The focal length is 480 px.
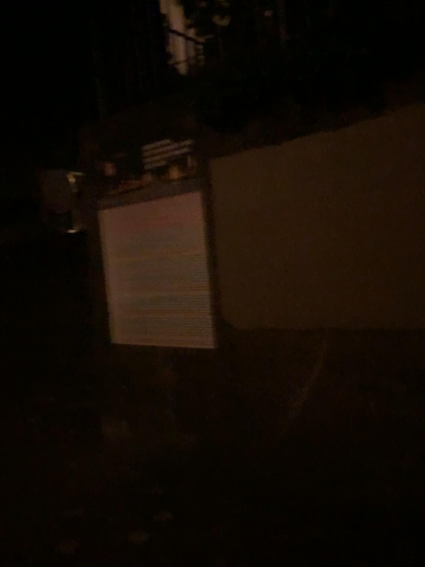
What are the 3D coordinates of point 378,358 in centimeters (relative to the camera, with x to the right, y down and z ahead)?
(76, 37, 216)

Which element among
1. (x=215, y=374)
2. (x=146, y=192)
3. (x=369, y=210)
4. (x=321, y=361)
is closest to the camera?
(x=369, y=210)

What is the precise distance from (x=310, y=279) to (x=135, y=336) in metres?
1.28

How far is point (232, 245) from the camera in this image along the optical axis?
8.46 feet

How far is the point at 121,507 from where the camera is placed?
2.74 m

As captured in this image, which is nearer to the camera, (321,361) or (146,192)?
(321,361)

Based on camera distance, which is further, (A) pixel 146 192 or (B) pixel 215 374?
(A) pixel 146 192

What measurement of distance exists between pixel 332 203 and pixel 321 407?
3.27ft

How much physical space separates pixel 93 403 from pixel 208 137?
201 centimetres

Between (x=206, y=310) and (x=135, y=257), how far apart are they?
0.61m

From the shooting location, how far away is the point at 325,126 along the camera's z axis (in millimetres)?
2225

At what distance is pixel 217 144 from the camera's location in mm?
2574

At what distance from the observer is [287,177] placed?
2.35 meters

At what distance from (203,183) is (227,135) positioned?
296 millimetres

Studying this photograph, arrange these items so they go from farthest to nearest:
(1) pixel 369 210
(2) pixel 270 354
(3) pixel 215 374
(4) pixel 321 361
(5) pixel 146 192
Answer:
(5) pixel 146 192 > (3) pixel 215 374 > (2) pixel 270 354 > (4) pixel 321 361 > (1) pixel 369 210

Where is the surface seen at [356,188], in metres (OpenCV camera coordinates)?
(0.66, -0.40, 2.16)

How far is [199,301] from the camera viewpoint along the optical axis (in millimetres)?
2744

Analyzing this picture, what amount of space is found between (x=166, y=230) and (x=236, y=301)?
626 mm

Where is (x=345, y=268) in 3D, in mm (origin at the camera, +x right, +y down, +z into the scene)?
(625, -43, 2223)

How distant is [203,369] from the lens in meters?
2.77

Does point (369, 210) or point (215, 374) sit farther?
point (215, 374)

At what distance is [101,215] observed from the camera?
3.13m

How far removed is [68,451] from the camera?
3.56 meters
